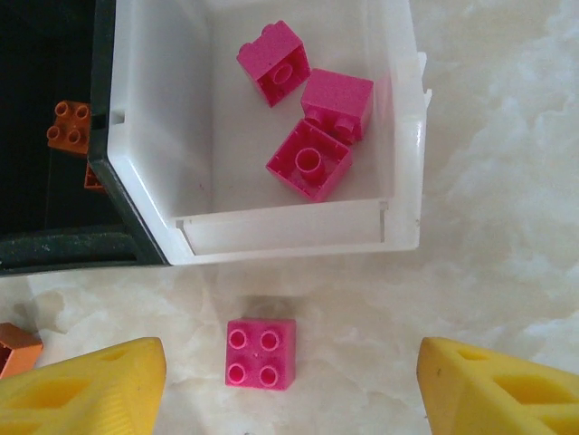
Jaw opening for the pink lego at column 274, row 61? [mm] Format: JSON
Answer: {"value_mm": 32}
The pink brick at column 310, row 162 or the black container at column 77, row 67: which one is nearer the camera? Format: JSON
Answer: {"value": "pink brick"}
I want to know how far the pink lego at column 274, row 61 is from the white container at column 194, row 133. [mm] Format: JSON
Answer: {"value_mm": 58}
